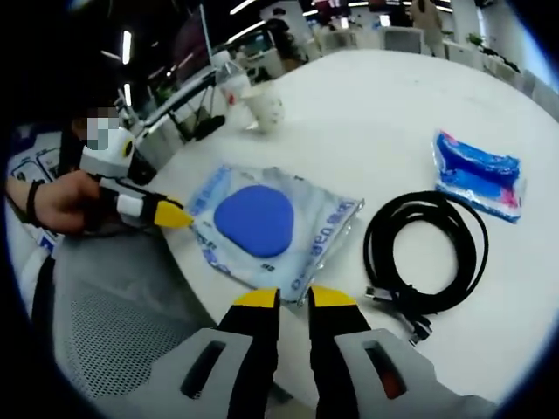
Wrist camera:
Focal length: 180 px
Need to know the nearer one: the spot at pixel <216, 194> or the spot at pixel <404, 252>.
the spot at pixel <404, 252>
Camera-to-spot at pixel <335, 300> range? Report lengths in cm.
8.4 cm
i need the depth for the bag near <271, 229>
Report lengths in cm.
17.4 cm
Distance between the spot at pixel <404, 252> and the bag near <271, 229> please
Report lengths in cm.
12.2 cm
